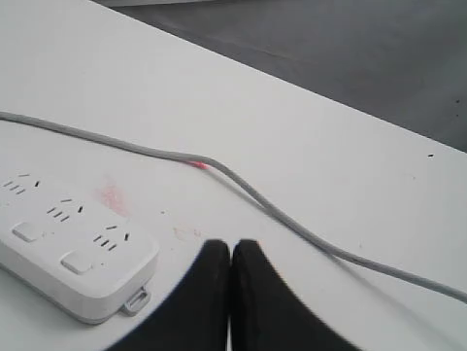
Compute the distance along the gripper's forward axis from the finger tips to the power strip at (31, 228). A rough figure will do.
18 cm
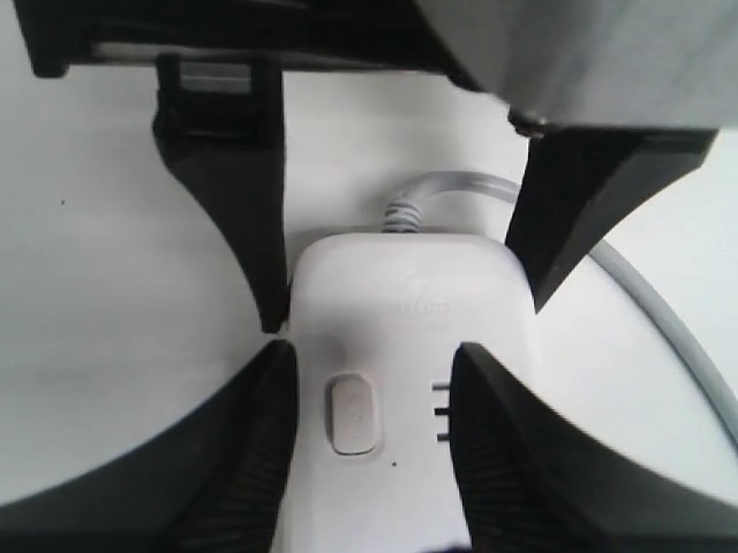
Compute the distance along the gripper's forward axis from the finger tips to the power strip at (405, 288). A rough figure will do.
4 cm
